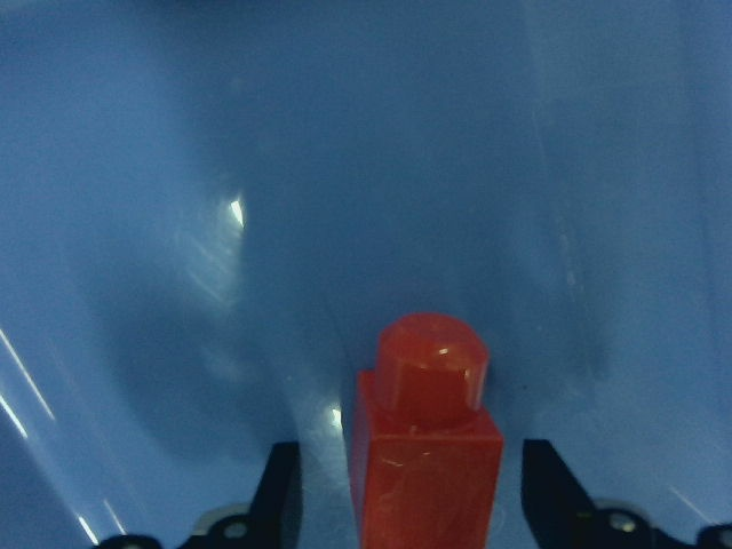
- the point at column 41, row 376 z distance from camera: 13.7 cm
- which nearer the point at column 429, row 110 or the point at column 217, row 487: the point at column 429, row 110
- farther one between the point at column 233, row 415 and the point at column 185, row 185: the point at column 233, row 415
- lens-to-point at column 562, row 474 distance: 13.1 cm
